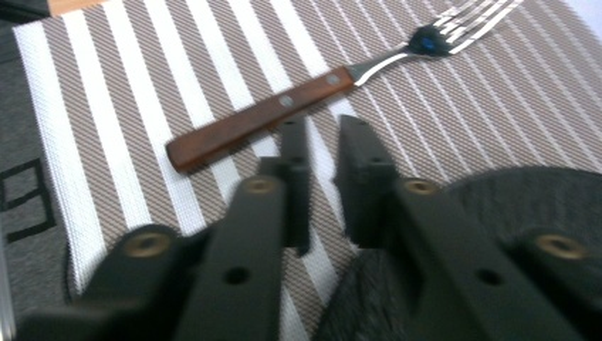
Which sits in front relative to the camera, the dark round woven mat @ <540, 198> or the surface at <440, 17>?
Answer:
The dark round woven mat @ <540, 198> is closer to the camera.
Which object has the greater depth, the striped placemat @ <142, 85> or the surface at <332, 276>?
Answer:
The striped placemat @ <142, 85> is the farther one.
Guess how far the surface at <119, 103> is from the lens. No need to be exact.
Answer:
158 millimeters from the camera.
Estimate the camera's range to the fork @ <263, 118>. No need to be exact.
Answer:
The camera is 146 millimeters from the fork @ <263, 118>.
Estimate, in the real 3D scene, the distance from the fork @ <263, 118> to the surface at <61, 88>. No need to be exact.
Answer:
Straight line: 108 millimeters.
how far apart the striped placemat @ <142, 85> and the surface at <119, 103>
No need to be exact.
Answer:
14 millimeters or so.
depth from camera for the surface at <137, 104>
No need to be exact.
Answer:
Maybe 158 millimeters.
